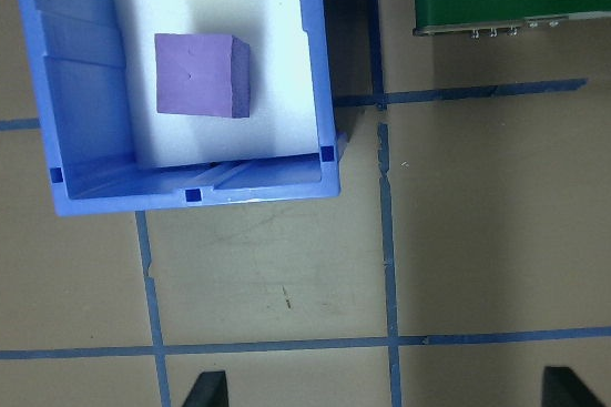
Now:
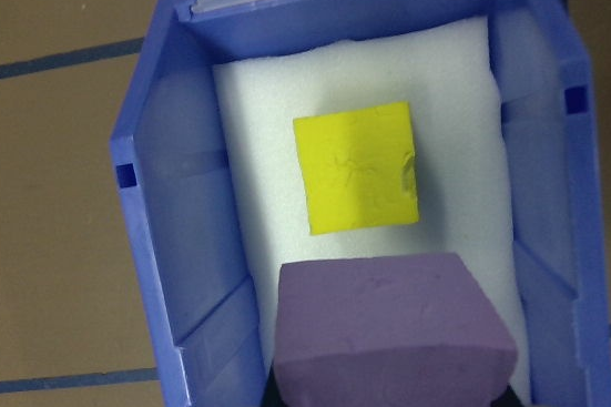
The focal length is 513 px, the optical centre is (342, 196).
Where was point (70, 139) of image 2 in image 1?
out of view
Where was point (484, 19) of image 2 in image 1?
out of view
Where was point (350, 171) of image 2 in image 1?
out of view
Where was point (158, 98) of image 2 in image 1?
out of view
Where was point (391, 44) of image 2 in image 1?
out of view
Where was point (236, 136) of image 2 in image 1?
out of view
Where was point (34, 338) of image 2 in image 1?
out of view
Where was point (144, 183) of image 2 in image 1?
out of view
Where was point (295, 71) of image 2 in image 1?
out of view
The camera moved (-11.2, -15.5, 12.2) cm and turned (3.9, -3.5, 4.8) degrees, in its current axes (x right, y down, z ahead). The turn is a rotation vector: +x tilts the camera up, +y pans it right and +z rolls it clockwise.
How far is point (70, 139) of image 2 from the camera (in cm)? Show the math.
Same point in image 1: out of view, so can't triangulate
Estimated depth ≈ 37.3 cm
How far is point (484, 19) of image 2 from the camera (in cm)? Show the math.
Same point in image 1: out of view, so can't triangulate
Estimated depth ≈ 30.0 cm
